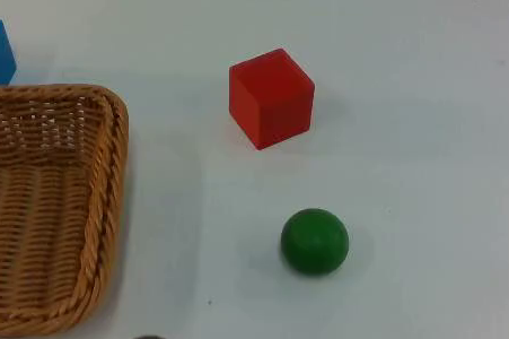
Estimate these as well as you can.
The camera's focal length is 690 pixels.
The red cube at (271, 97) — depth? 50.0 centimeters
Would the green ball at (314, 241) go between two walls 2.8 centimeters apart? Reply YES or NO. NO
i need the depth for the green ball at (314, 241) 42.9 centimeters
